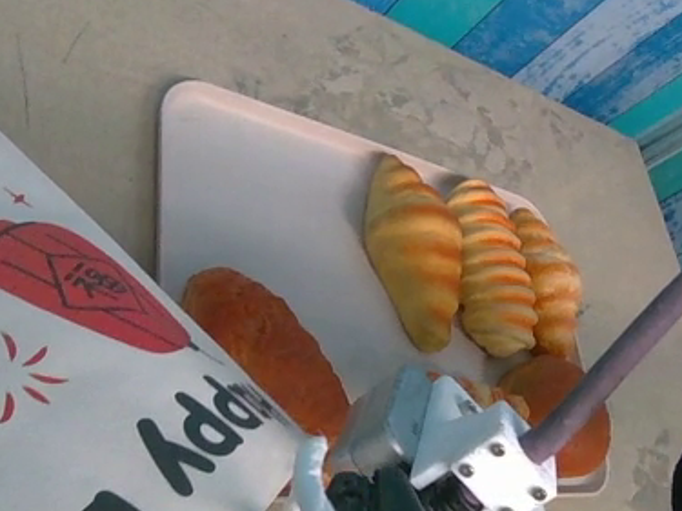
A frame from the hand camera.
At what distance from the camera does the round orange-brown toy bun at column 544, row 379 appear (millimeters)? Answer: 524 millimeters
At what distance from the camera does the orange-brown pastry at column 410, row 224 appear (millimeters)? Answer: 496 millimeters
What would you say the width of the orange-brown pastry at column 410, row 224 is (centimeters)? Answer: 6.7 centimeters
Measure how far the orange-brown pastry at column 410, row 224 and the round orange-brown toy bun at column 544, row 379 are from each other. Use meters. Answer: 0.154 meters
